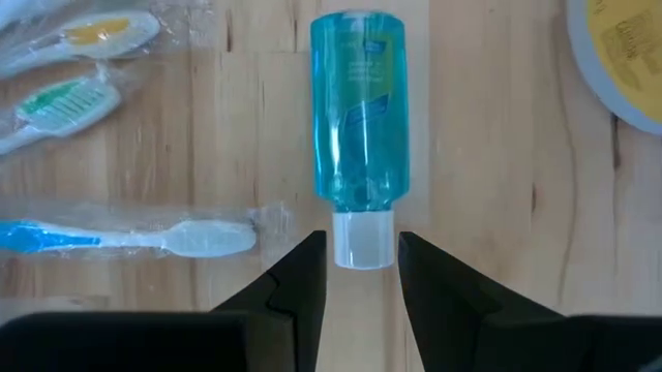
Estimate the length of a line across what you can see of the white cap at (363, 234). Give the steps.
Real size ≈ 2.1 cm
Edge pixels: (363, 212), (363, 269)
Size in pixels = 269 - 212 = 57 px
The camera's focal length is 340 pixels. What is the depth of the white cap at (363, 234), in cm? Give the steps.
Distance = focal length × real size / size in pixels = 340 × 2.1 / 57 = 12.5 cm
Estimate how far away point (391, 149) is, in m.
0.118
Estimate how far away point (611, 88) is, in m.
0.128
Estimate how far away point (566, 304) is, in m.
0.141
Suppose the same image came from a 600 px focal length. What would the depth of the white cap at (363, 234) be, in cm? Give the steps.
Distance = focal length × real size / size in pixels = 600 × 2.1 / 57 = 22.1 cm
